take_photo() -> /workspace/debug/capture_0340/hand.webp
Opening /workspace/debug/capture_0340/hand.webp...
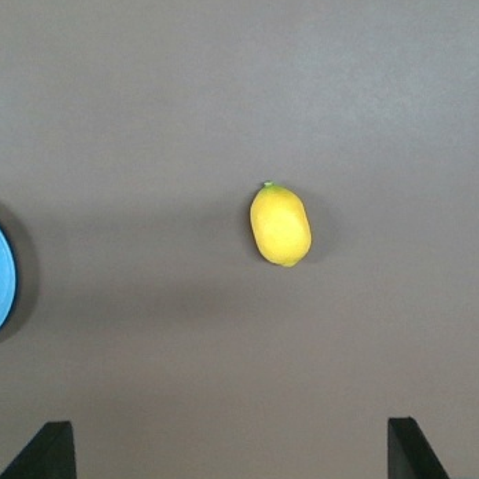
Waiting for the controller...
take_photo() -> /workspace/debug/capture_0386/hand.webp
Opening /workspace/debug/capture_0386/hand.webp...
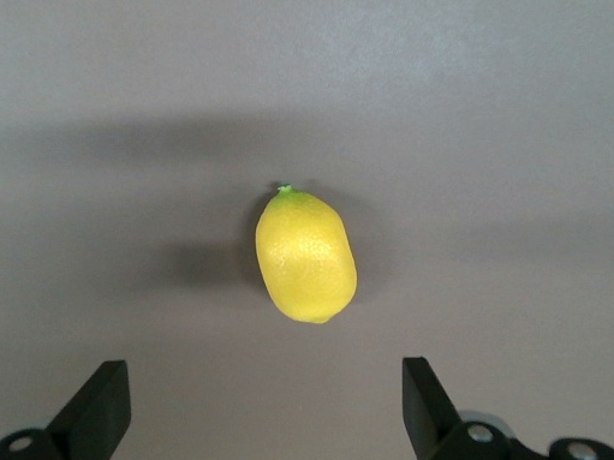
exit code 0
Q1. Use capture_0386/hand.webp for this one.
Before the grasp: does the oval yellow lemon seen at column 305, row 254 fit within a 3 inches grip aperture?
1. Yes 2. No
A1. 1

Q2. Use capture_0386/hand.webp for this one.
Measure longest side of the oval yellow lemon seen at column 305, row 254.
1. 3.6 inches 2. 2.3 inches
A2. 1

